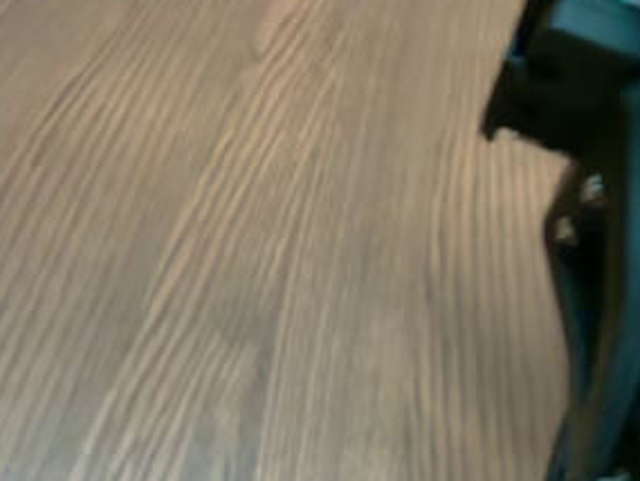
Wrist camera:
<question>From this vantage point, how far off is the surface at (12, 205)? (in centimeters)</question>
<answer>That's 49 cm.</answer>
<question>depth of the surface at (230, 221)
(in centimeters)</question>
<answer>It's about 50 cm away.</answer>
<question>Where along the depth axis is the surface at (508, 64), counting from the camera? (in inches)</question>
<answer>About 6 in.</answer>
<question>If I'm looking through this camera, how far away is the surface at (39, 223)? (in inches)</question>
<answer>The camera is 19 in from the surface at (39, 223).</answer>
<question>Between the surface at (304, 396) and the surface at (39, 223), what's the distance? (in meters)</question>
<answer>~0.21 m</answer>
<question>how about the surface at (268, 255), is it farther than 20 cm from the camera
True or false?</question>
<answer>True</answer>
